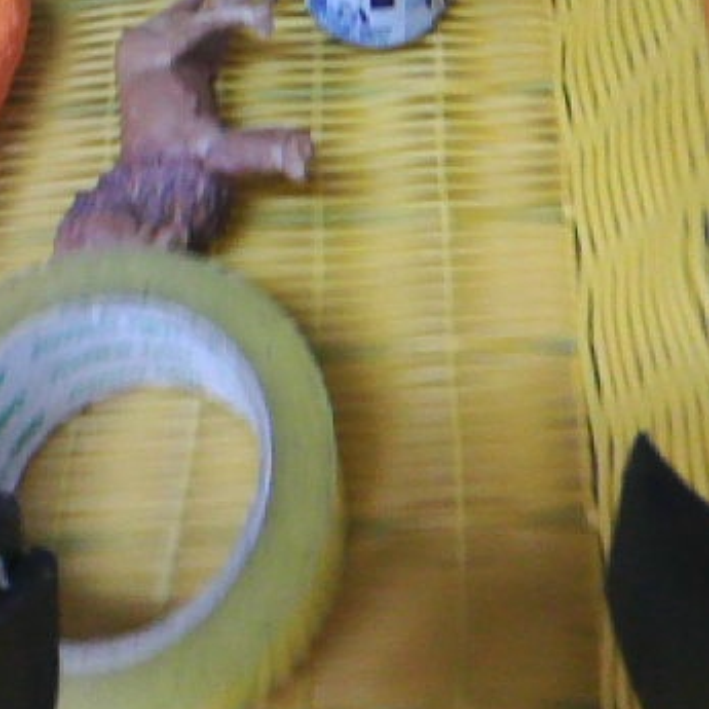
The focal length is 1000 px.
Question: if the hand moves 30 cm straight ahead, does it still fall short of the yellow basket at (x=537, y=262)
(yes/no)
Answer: No.

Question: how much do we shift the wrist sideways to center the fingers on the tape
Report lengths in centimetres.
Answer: Left: 5.5 cm.

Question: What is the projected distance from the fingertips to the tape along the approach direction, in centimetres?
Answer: 13.5 cm.

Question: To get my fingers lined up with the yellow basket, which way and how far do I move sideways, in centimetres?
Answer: Right: 6.6 cm.

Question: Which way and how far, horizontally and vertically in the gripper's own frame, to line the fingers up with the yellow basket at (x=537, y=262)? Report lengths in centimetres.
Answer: Right: 6.6 cm, down: 2.7 cm.

